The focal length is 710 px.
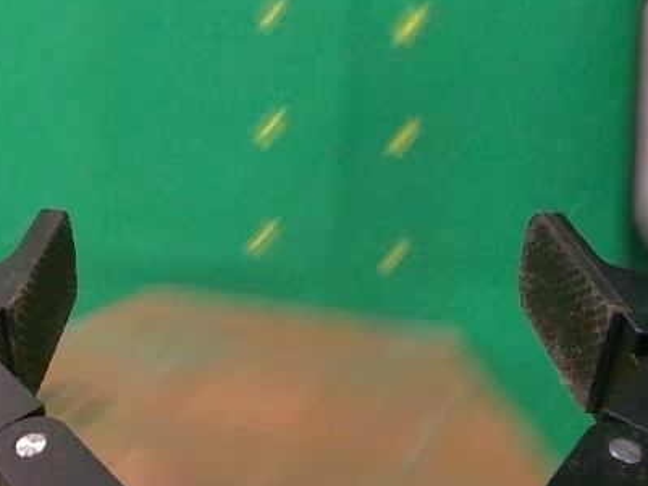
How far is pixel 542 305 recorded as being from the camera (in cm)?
15.4

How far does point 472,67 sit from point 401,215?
9.5 cm

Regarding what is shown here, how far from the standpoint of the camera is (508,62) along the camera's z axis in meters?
0.408

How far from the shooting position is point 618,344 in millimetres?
126

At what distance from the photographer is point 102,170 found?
39.2 cm

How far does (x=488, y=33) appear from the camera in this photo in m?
0.406

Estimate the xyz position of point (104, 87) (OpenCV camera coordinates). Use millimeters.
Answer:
(-126, -89, 389)

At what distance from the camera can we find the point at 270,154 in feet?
1.313

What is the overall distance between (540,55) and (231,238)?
20.6cm

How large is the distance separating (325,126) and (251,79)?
0.050 meters

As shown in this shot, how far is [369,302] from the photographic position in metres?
0.411

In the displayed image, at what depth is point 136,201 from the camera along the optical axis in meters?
0.395

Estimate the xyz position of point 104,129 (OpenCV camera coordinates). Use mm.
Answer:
(-126, -65, 391)

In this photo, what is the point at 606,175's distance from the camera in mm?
416

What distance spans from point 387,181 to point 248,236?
0.281 feet

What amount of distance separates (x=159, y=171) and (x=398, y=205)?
0.454ft

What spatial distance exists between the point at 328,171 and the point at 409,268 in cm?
7.2

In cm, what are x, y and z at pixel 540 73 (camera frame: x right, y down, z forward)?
(12.3, -9.8, 41.0)
